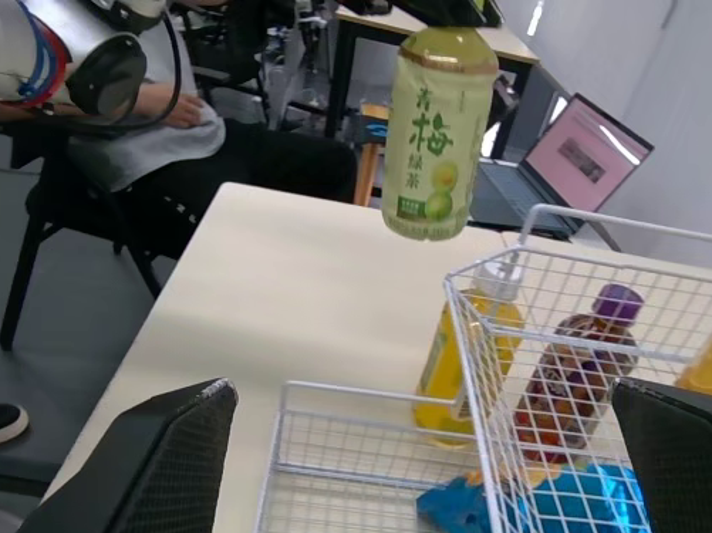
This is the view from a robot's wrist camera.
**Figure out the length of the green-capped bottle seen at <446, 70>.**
12.9 centimeters

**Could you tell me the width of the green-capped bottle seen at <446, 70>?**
5.9 centimeters

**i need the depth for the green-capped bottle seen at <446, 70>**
31.9 centimeters

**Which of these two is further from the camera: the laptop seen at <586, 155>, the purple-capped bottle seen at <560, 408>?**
The laptop

